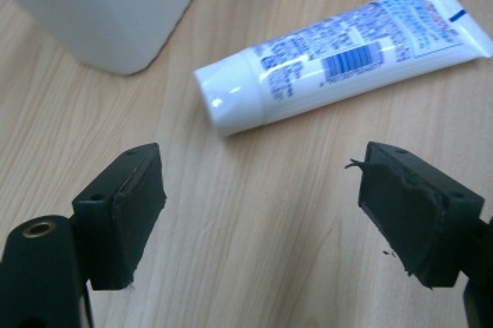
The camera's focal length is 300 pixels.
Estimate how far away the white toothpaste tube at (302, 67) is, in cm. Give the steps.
Real span ≈ 15.4 cm
Edges: (203, 97), (470, 17)
Apparent span = √((470 − 203)² + (97 − 17)²) = 279 px
Depth = focal length × real span ÷ apparent span = 300 × 15.4 ÷ 279 = 16.6 cm
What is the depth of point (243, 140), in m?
0.17
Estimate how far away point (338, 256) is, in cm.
14.8
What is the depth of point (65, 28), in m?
0.17
